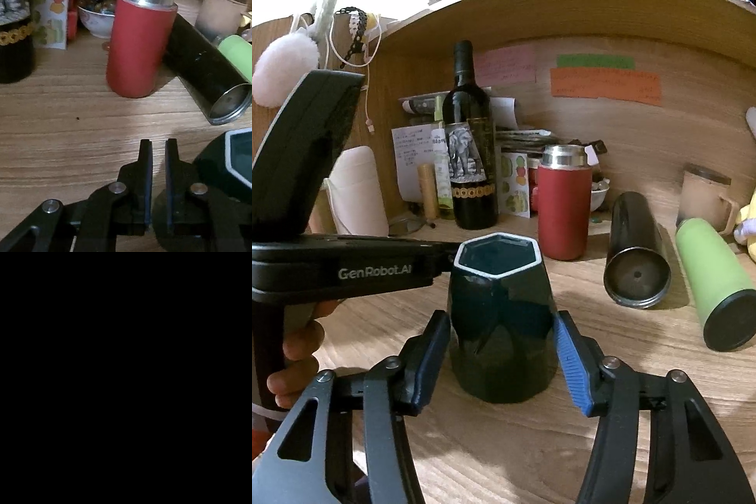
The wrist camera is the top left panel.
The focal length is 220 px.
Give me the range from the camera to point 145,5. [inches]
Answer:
6.6 in
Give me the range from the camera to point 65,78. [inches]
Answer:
9.9 in
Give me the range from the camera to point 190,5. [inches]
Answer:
15.4 in
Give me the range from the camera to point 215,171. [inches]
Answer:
3.7 in
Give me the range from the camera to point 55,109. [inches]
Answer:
8.6 in
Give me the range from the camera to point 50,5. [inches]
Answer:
9.5 in
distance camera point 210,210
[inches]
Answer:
2.7 in
